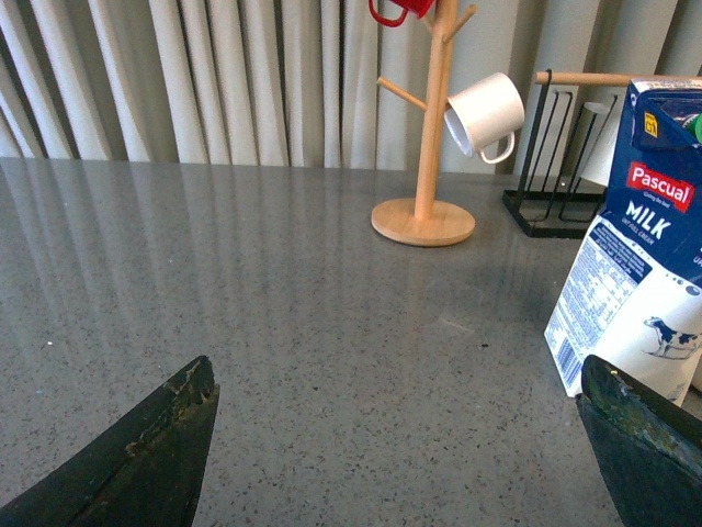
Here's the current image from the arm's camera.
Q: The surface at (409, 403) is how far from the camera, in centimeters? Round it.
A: 29
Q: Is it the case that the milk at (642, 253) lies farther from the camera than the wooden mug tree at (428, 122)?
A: No
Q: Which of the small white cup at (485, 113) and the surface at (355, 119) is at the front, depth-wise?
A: small white cup at (485, 113)
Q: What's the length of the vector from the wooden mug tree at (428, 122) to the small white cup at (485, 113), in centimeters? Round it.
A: 6
